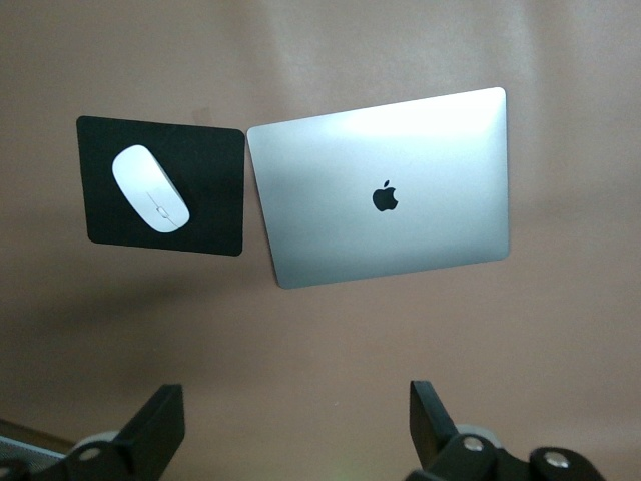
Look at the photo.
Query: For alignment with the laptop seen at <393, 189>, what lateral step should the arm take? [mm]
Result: Maybe 95 mm to the right.
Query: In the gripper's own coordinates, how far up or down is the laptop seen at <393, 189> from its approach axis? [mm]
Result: Move the gripper 102 mm up.
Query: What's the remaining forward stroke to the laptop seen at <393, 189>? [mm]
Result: About 323 mm.
